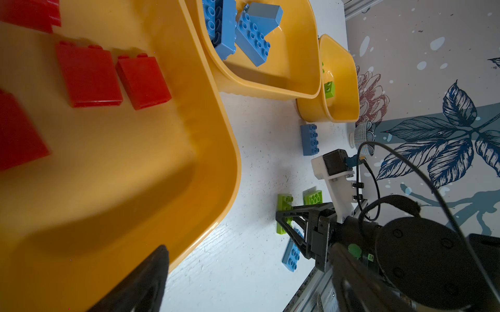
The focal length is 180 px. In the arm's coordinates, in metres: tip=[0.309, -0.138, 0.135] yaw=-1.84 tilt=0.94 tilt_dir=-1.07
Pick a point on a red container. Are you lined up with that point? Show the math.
Red container: at (211, 135)
Spot straight below the gripper: (180, 224)
Error right in the picture ≈ 0.026 m
Error up in the picture ≈ 0.077 m
Picture right, in the arm's axes = (cos(yaw), sin(yaw)) = (cos(-1.84), sin(-1.84)) = (-0.266, -0.964)
Picture up, in the arm's axes = (-sin(yaw), cos(yaw)) = (0.964, -0.266)
Move = error right · picture right + error up · picture up = 0.026 · (-0.266, -0.964) + 0.077 · (0.964, -0.266) = (0.067, -0.046) m
New position = tip + move = (0.309, -0.138) + (0.067, -0.046) = (0.376, -0.184) m
Length of the move = √(0.067² + (-0.046)²) = 0.081 m
Lined up (within 0.02 m)? 0.081 ≥ 0.02, so no
